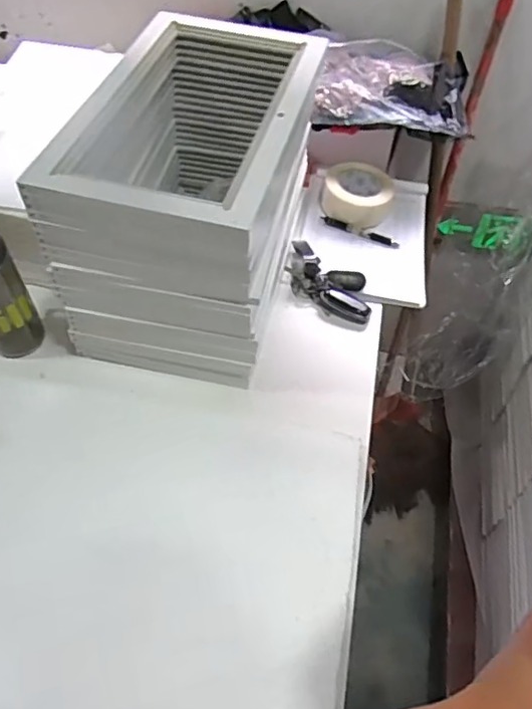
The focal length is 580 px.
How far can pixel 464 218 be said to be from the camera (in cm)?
144.7

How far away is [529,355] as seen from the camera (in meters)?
1.299

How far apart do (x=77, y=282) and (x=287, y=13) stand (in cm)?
77.3

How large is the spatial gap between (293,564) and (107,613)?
22.2 cm

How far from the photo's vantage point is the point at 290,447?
2.545 ft

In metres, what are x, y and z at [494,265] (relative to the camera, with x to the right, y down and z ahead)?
(0.549, -0.214, 1.401)

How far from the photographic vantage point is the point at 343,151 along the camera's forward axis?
116.8cm

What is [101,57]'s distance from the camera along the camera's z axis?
1065mm

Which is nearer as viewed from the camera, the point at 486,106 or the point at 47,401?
the point at 47,401

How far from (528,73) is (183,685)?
124.0 centimetres

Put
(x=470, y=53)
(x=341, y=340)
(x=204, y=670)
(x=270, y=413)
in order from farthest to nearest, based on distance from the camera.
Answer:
(x=470, y=53) > (x=341, y=340) > (x=270, y=413) > (x=204, y=670)

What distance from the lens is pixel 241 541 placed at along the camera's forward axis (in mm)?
725

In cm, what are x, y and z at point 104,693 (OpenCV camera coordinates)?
(-17.0, 35.8, 61.5)

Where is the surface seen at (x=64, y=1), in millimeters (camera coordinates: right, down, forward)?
(-442, -775, 1285)

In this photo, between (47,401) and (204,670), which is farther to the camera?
(47,401)

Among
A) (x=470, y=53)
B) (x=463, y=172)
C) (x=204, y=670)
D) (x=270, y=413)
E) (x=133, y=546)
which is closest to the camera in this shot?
(x=204, y=670)

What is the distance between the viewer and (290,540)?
71.1 cm

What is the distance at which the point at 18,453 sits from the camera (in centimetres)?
76.8

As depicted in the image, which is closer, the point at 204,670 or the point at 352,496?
the point at 204,670

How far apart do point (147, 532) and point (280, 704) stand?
0.254 metres

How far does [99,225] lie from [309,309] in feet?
1.311

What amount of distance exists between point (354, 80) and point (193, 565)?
0.867m

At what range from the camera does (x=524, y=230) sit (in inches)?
52.96
